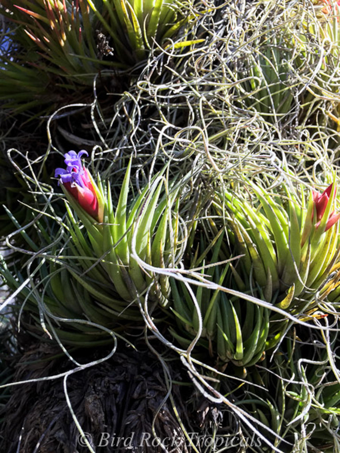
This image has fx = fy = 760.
| breadth of the green tillandsia rosette located at <124, 230> (millimeters) | 77 |
